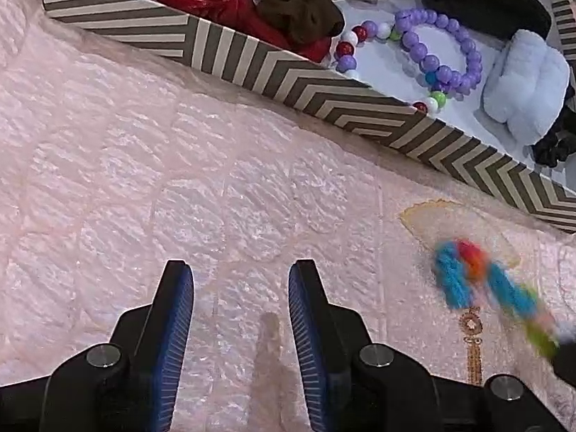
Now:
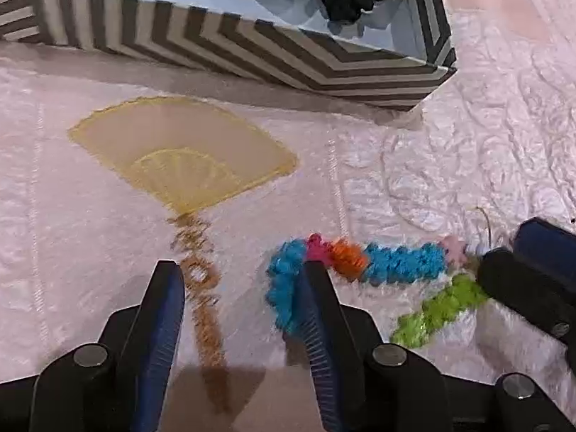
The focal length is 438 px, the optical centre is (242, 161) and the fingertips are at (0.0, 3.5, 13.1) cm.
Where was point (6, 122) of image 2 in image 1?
[357, 198]
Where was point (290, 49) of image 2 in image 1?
[536, 187]
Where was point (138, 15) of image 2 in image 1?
[454, 142]
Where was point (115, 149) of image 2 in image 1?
[427, 235]
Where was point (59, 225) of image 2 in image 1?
[396, 284]
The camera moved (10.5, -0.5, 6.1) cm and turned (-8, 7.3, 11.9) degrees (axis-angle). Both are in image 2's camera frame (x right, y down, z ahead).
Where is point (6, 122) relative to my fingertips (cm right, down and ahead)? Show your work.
Same point in image 1: (357, 198)
Lens distortion: too large to triangulate
Depth by eye ≈ 12.9 cm
Right of the camera ≈ -7.8 cm
Down from the camera ≈ -1.3 cm
From the fingertips = (right, down, depth) - fingertips = (-7.8, -1.3, 12.9) - (0.0, 3.5, 13.1) = (-7.8, -4.8, -0.2) cm
Is that point where the fingertips would close? no
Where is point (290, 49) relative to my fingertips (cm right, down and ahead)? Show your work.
Same point in image 1: (536, 187)
Lens distortion: too large to triangulate
Depth by eye ≈ 13.6 cm
Right of the camera = (x - centre x) * depth / focal length = (290 - 242) * 13.6 / 438 = 1.5 cm
Down from the camera = (y - centre y) * depth / focal length = (49 - 161) * 13.6 / 438 = -3.5 cm
From the fingertips = (right, down, depth) - fingertips = (1.5, -3.5, 13.6) - (0.0, 3.5, 13.1) = (1.5, -7.0, 0.5) cm
Is that point where the fingertips would close? no
